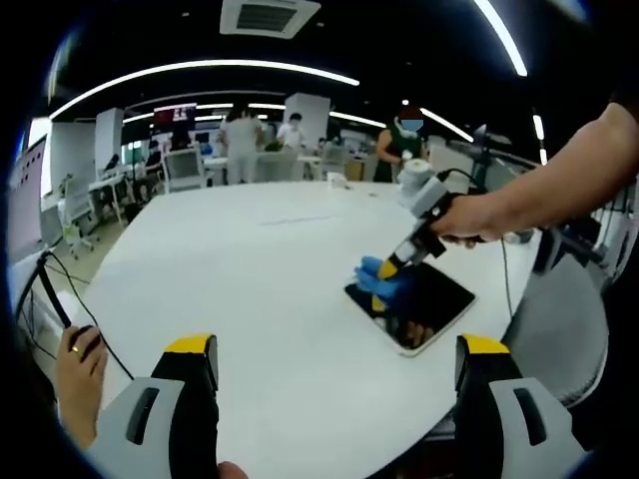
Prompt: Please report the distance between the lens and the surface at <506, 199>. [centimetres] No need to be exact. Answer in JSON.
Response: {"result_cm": 19}

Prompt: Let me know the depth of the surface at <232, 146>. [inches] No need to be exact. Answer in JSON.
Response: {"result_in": 79}

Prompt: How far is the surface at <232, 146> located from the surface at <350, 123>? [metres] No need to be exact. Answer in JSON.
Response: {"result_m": 4.53}

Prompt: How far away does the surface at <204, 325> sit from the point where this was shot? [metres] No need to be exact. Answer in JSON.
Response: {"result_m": 0.23}

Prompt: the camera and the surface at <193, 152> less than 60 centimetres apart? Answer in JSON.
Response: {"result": false}

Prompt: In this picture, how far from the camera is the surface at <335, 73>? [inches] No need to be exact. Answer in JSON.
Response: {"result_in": 130}

